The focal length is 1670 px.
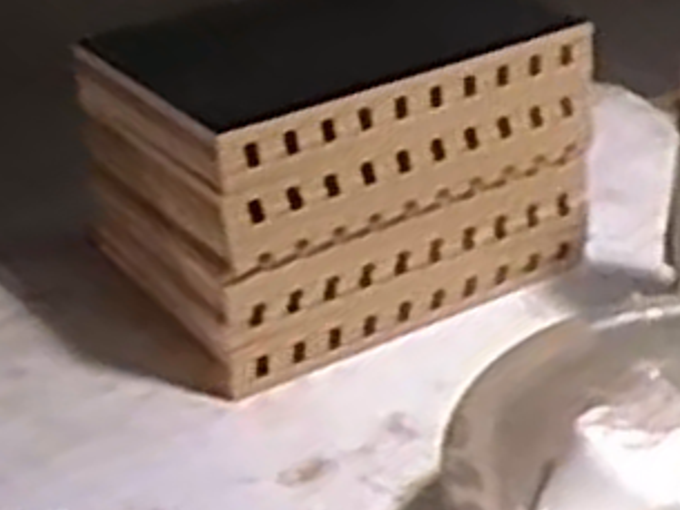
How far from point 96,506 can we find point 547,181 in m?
0.43

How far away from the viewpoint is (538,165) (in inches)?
50.80

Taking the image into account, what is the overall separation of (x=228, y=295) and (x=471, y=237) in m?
0.21

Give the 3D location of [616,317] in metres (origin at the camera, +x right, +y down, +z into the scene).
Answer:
(0.186, 0.042, 1.112)

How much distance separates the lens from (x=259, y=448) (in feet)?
3.80

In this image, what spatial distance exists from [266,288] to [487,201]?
19.9 centimetres

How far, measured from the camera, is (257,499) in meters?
1.12

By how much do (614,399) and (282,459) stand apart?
0.773 ft

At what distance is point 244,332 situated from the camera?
3.903 feet

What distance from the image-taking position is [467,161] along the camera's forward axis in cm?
125.0

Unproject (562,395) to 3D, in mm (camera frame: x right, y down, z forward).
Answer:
(142, 90, 1061)

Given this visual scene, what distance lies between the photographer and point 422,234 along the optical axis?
125.1 centimetres

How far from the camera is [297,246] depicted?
46.87 inches

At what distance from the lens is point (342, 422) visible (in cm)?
118.8

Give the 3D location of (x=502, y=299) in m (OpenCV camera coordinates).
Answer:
(0.129, 0.035, 1.312)

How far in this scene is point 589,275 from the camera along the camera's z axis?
1347mm
